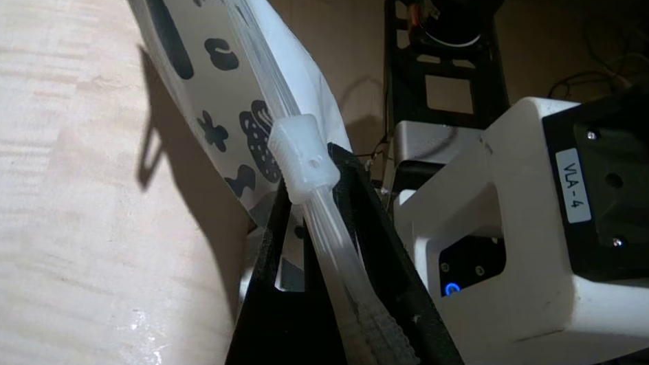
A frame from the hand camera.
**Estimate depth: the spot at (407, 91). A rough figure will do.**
approximately 54cm

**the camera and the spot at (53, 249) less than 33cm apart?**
yes

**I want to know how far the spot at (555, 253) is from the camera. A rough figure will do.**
approximately 24cm

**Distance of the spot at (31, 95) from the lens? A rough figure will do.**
approximately 28cm

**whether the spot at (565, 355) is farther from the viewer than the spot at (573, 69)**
no

